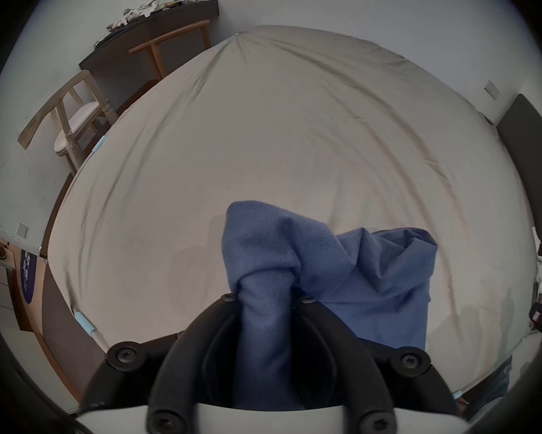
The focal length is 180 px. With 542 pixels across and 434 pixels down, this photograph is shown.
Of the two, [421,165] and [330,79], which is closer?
[421,165]

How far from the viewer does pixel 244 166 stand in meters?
0.22

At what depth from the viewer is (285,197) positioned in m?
0.20

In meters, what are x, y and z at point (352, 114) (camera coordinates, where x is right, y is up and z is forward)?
(0.148, 0.186, 0.263)

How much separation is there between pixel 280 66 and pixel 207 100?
8.65 inches

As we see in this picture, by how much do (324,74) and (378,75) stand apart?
0.23 meters

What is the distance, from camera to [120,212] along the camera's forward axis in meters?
0.19

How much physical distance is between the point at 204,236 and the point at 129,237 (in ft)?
0.37

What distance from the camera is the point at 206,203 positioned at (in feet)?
0.65

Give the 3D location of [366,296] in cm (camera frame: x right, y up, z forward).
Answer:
(7.2, -6.1, 11.3)

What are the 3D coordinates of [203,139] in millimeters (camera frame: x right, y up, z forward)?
(-101, 115, 236)

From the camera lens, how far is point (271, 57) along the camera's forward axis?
0.37 m

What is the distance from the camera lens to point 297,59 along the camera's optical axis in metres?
0.36

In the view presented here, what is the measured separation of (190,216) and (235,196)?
0.190 ft

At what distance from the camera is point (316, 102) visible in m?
0.27

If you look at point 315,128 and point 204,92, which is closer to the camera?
point 315,128

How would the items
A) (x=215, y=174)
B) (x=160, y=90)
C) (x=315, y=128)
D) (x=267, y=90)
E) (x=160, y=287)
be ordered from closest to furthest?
(x=160, y=287), (x=215, y=174), (x=315, y=128), (x=267, y=90), (x=160, y=90)

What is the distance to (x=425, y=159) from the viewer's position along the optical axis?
23.0 centimetres

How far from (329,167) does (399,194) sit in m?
0.11

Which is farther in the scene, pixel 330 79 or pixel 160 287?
pixel 330 79

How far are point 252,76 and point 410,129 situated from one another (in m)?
0.37

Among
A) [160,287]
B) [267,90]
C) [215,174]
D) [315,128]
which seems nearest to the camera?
[160,287]

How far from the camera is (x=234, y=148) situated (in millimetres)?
228
